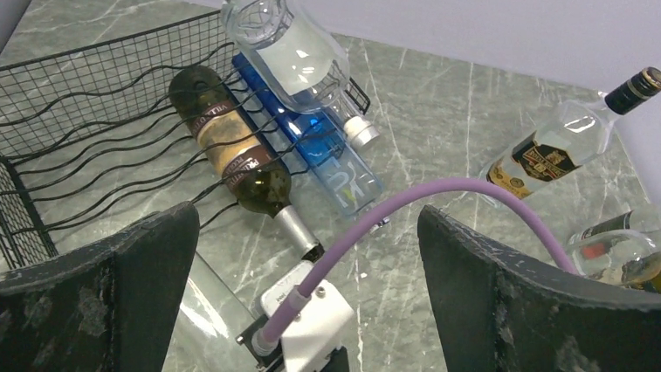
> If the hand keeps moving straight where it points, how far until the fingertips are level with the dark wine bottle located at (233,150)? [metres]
approximately 0.211 metres
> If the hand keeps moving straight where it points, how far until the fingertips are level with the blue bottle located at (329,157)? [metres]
approximately 0.233 metres
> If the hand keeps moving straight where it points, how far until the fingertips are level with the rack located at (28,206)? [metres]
approximately 0.150 metres
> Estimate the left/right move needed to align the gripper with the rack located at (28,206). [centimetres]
33.6 centimetres left
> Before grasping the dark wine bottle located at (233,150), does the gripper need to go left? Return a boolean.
true
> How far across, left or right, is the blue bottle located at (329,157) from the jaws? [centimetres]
1.2 centimetres right
